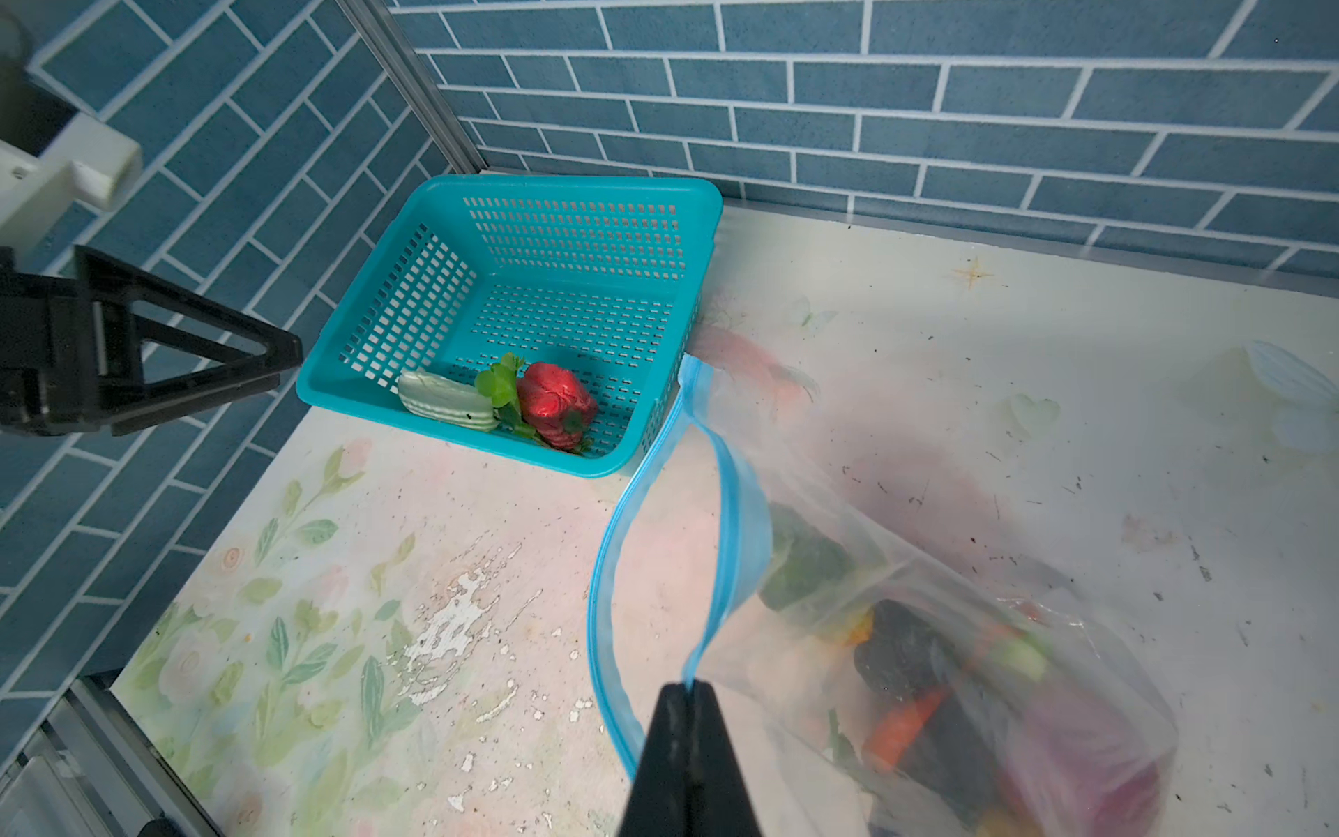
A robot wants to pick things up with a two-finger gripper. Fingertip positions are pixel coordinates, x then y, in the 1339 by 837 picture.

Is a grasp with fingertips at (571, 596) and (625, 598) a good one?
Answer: Yes

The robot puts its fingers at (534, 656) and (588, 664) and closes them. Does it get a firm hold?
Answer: No

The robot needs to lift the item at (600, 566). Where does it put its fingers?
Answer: [[577, 580], [622, 590]]

